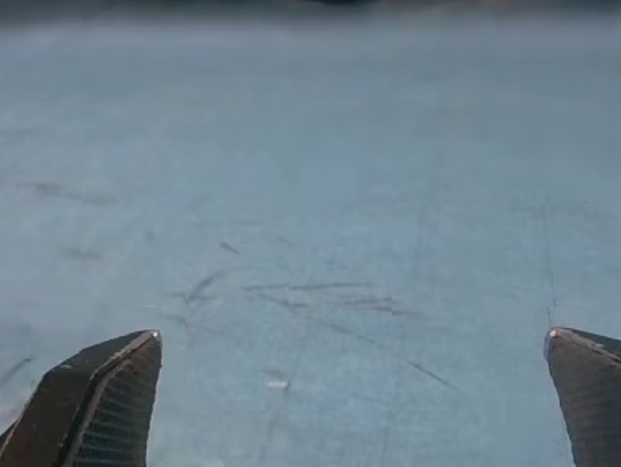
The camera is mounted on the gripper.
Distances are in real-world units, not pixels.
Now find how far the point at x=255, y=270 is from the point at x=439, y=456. 0.103 m
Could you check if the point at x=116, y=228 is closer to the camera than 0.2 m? No
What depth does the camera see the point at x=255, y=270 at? 0.242 m
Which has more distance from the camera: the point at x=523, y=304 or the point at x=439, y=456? The point at x=523, y=304
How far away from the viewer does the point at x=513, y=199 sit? 0.266 m
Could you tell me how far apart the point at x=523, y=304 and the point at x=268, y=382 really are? 0.089 m
